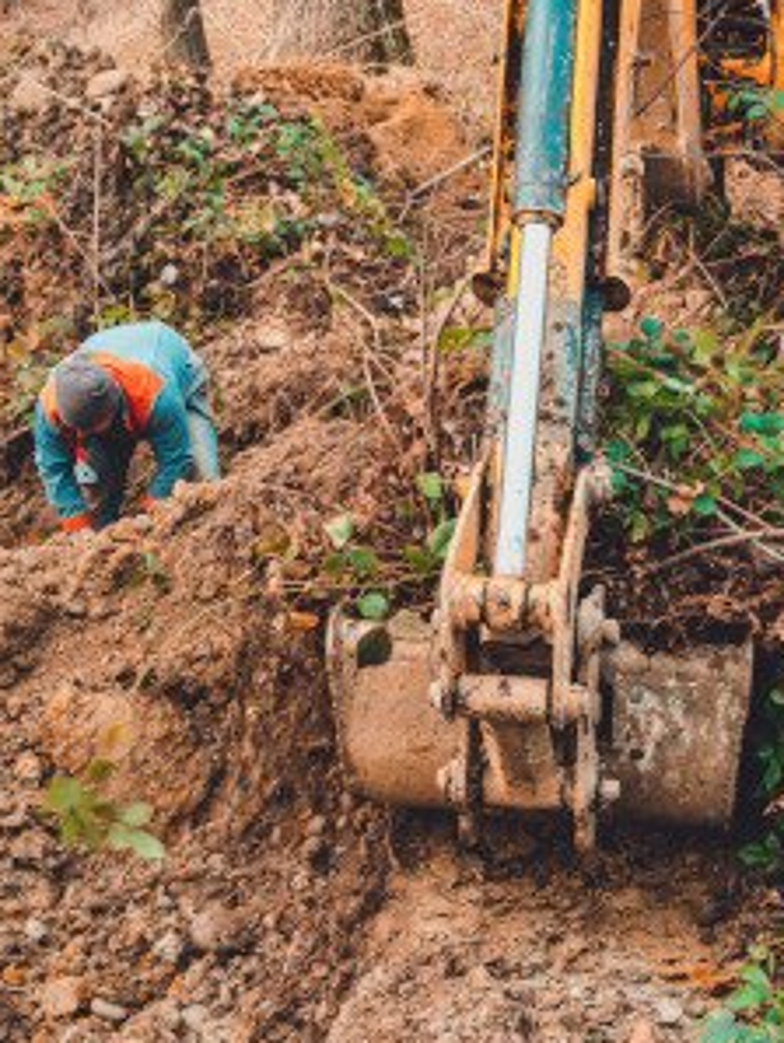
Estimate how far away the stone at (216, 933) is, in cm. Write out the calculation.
Opposite edges: (189, 930), (252, 930)
Real size ≈ 14.1 cm
Apparent size = 252 - 189 = 63 px
Focal length ≈ 1640 px
Distance from the camera = focal length × real size / apparent size = 1640 × 14.1 / 63 = 367.0 cm
